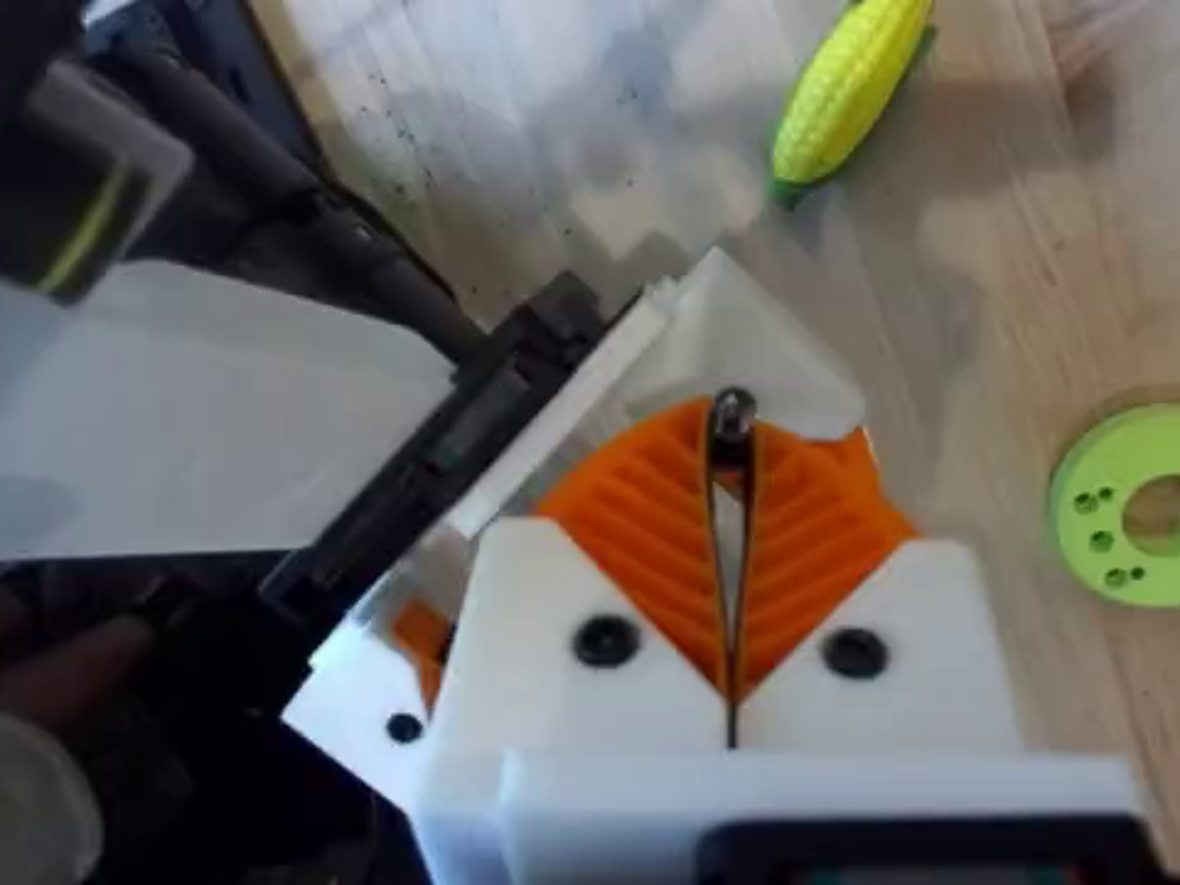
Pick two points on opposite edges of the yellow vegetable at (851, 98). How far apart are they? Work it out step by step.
True span: about 3.3 cm
Edges: (803, 66), (879, 117)
Span in pixels = sqrt((879 - 803)^2 + (117 - 66)^2) = 92 px
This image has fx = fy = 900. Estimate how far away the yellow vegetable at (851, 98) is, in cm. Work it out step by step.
Distance = focal length * true span / span in pixels = 900 * 3.3 / 92 = 32.3 cm
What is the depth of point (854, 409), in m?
0.218
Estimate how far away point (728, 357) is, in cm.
20.6
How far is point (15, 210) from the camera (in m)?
0.101
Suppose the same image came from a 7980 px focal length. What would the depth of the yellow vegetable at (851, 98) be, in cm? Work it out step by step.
Distance = focal length * true span / span in pixels = 7980 * 3.3 / 92 = 286.2 cm
